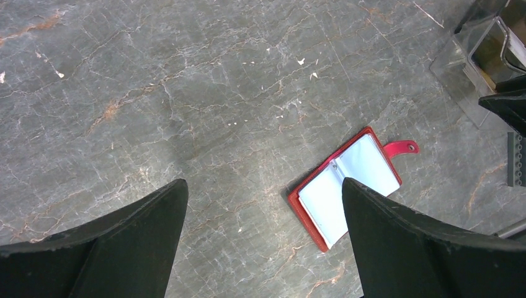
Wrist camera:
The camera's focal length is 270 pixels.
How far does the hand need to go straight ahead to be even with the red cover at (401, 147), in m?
0.17m.
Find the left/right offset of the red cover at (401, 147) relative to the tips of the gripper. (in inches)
8in right.
